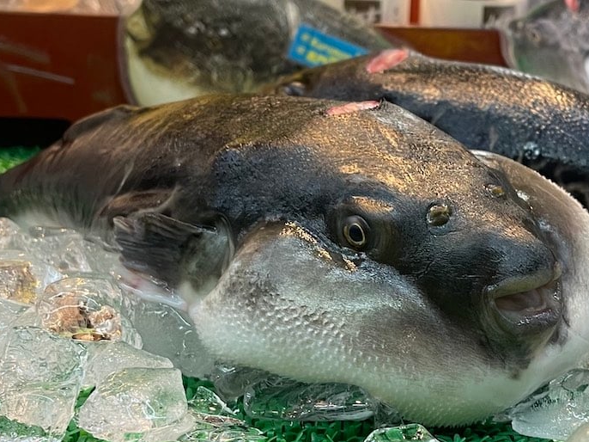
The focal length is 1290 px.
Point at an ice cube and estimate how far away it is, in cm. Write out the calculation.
Location: (306, 401)
Edges: (244, 398), (374, 405)
Apparent size = √((374 − 244)² + (405 − 398)²) = 130 px
Physical size ≈ 4.7 cm
Distance = focal length × physical size / apparent size = 1290 × 4.7 / 130 = 46.6 cm
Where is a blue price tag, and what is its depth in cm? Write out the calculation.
Location: (320, 48)
Edges: (288, 46), (367, 51)
Apparent size = √((367 − 288)² + (51 − 46)²) = 79 px
Physical size ≈ 5.8 cm
Distance = focal length × physical size / apparent size = 1290 × 5.8 / 79 = 94.7 cm
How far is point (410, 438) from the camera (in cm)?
44.1
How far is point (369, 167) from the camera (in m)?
0.466
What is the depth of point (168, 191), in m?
0.507
